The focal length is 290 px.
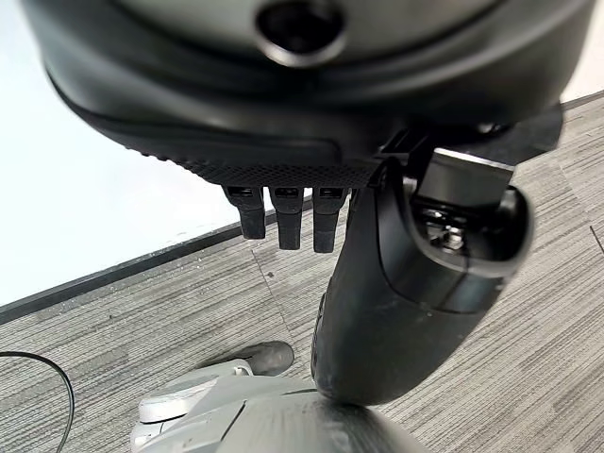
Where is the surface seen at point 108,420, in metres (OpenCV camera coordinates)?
(-0.361, 0.318, 0.496)

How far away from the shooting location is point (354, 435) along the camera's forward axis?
0.08 metres

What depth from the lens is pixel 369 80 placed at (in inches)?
1.81

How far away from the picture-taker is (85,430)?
1.596 feet

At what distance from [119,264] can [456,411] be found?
0.71 metres

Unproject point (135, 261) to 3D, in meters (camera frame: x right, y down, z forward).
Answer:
(-0.325, 0.044, 0.518)

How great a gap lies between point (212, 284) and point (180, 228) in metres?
0.13

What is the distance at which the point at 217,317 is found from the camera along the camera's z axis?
0.56 meters

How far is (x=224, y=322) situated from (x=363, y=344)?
54.4 centimetres

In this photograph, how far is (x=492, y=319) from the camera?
64.5 cm

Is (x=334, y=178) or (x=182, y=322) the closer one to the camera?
(x=334, y=178)

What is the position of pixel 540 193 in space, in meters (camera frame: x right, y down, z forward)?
(0.593, -0.115, 0.755)

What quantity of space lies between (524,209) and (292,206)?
90 mm

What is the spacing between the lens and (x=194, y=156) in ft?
0.20

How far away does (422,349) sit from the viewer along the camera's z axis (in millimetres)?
68

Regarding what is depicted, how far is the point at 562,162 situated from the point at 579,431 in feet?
2.23

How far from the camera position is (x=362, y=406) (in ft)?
0.30

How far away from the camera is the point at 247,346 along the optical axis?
22.13 inches

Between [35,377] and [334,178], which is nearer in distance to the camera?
[334,178]

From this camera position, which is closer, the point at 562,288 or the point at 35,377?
the point at 35,377

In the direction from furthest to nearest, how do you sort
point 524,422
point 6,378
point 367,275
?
point 524,422 > point 6,378 > point 367,275

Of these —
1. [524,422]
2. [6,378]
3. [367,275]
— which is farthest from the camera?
[524,422]

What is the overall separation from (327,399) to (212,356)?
520 mm
